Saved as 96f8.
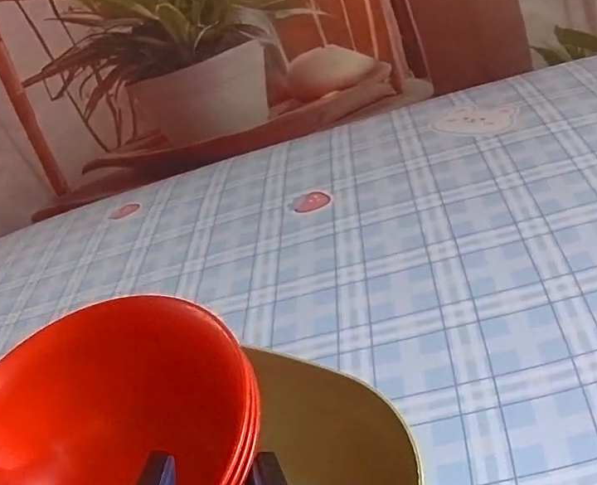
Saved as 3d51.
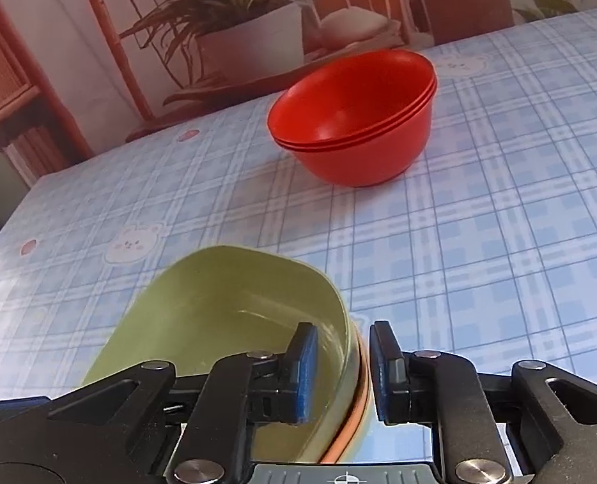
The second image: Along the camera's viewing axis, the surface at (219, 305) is 21.1 centimeters out.
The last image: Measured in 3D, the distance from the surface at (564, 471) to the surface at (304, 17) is 59.9 centimeters.
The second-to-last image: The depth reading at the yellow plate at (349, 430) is 19.0 centimeters.
